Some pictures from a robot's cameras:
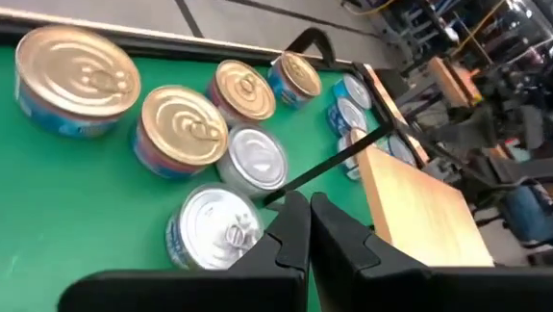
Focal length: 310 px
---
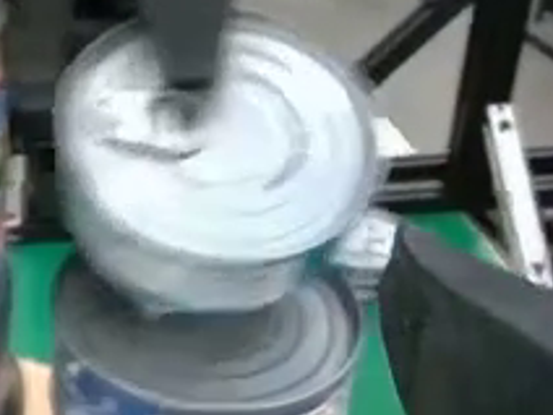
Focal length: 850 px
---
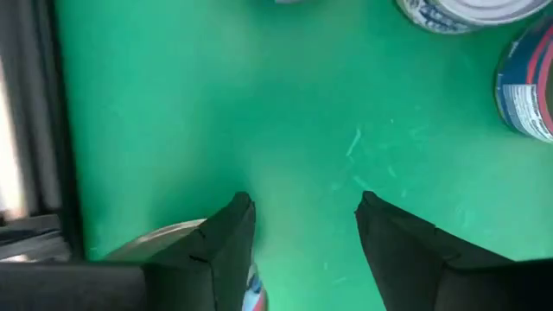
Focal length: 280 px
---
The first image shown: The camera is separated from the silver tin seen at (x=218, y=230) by 274 millimeters.
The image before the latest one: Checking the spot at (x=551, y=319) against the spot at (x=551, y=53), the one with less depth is the spot at (x=551, y=319).
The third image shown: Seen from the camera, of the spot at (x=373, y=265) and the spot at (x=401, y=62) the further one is the spot at (x=401, y=62).
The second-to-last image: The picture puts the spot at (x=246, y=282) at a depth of 182 millimeters.
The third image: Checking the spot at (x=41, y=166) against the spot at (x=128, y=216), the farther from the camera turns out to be the spot at (x=128, y=216).
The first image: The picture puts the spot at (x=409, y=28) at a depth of 4508 millimeters.
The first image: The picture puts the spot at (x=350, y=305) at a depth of 61 millimeters.
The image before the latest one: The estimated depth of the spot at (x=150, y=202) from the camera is 181 millimeters.
